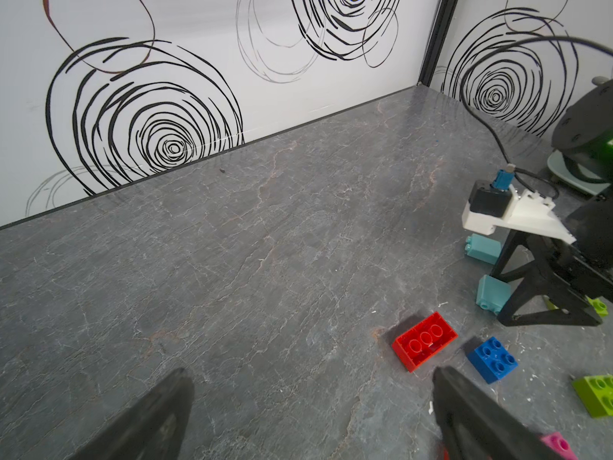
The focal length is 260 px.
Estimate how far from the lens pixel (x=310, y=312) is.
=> 0.319m
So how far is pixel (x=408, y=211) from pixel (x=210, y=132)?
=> 0.421m
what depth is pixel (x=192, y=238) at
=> 0.391m
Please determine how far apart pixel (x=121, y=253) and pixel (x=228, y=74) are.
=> 0.357m
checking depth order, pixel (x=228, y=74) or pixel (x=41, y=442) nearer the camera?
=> pixel (x=41, y=442)
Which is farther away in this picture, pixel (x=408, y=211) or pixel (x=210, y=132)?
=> pixel (x=210, y=132)
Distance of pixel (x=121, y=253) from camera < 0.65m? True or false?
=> true
